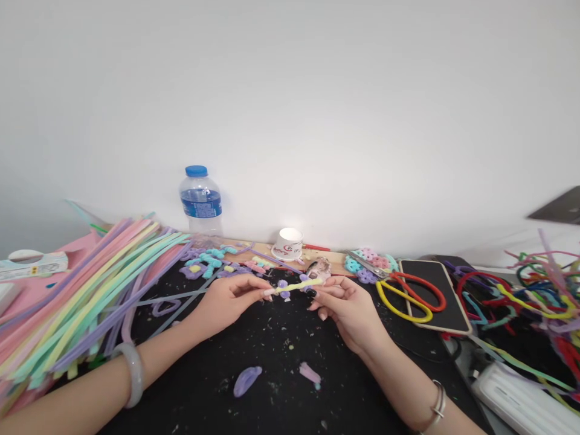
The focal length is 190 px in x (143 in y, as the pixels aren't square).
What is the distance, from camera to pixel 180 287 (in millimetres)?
322

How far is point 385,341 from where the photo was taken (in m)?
0.230

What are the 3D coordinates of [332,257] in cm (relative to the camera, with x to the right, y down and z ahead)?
(9.8, 12.4, 44.7)

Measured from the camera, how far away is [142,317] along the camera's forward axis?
274 mm

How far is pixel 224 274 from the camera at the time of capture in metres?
0.354

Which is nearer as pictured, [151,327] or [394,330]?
[151,327]

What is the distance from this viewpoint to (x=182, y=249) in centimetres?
39.4

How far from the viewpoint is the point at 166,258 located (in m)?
0.371

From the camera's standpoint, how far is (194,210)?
325mm

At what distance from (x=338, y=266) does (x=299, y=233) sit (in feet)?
0.436

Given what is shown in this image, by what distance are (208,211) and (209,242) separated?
0.475ft

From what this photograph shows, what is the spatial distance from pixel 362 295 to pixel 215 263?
0.873 ft

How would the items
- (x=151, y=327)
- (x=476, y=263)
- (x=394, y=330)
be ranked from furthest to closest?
(x=476, y=263) → (x=394, y=330) → (x=151, y=327)

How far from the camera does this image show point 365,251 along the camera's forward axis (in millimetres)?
453

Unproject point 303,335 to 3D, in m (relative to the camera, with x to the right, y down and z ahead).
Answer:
(0.019, 0.233, 0.284)

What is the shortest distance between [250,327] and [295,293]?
0.326 ft

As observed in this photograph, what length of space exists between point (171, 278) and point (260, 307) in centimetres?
17.3

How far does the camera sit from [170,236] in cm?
40.4

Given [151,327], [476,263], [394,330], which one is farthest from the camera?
[476,263]

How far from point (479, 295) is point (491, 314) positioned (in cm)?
4.2

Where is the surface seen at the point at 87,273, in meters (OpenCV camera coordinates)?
(-0.298, 0.109, 0.273)

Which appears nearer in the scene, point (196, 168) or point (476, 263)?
point (196, 168)

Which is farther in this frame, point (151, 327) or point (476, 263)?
point (476, 263)
